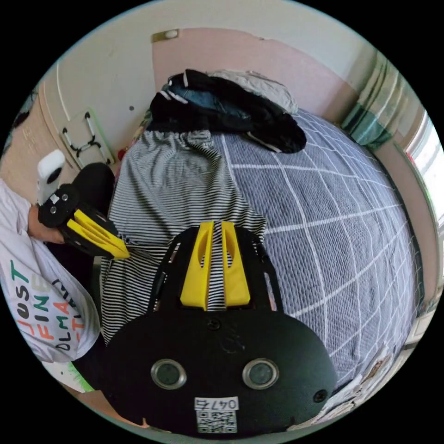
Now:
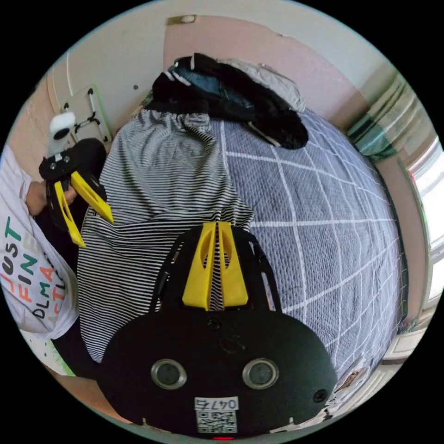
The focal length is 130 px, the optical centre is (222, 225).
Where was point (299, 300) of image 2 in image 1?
[319, 298]
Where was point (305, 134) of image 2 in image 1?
[302, 136]
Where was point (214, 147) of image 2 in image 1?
[220, 162]
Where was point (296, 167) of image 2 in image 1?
[298, 170]
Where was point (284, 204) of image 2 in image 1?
[293, 207]
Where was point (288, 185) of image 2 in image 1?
[294, 189]
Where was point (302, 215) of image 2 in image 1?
[311, 216]
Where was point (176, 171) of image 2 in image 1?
[188, 189]
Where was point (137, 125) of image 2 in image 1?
[142, 147]
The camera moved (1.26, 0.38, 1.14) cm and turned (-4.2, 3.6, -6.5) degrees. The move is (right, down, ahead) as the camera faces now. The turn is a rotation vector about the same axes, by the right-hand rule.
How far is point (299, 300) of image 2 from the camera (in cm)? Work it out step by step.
Match in image 1: (319, 298)
Lens distortion: too large to triangulate
Estimated depth ≈ 20.7 cm
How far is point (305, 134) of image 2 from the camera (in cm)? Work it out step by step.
Match in image 1: (302, 136)
Lens distortion: too large to triangulate
Estimated depth ≈ 29.7 cm
